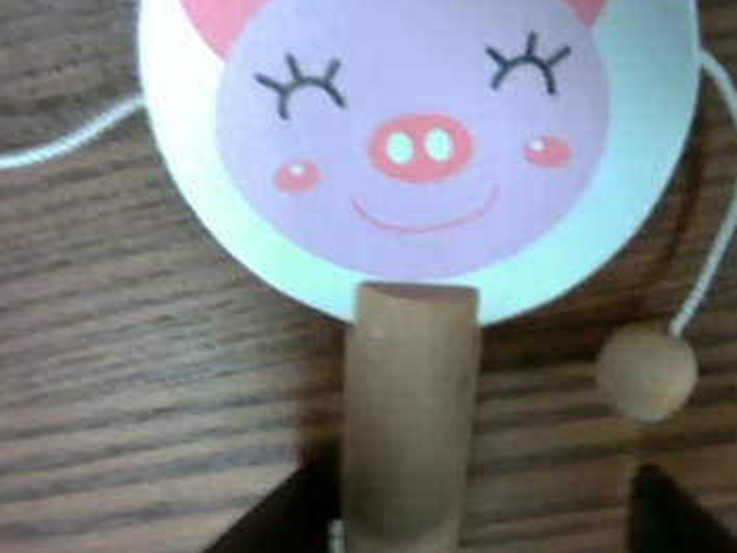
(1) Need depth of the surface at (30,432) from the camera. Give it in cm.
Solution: 9.7 centimeters
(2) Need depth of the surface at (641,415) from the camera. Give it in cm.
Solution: 7.9 centimeters
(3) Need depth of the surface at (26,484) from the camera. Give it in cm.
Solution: 10.1 centimeters
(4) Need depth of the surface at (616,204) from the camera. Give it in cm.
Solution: 6.2 centimeters
